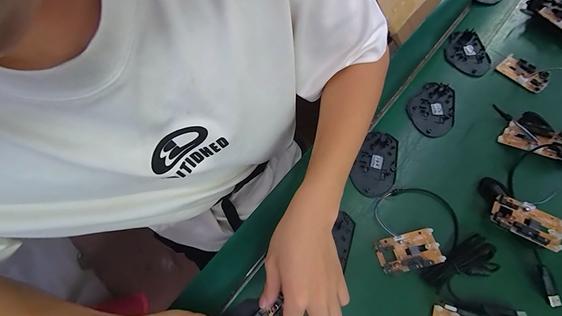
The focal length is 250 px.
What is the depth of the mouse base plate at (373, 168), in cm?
38.6
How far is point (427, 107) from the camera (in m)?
0.417
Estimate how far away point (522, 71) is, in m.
0.432
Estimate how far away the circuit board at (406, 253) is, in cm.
33.0
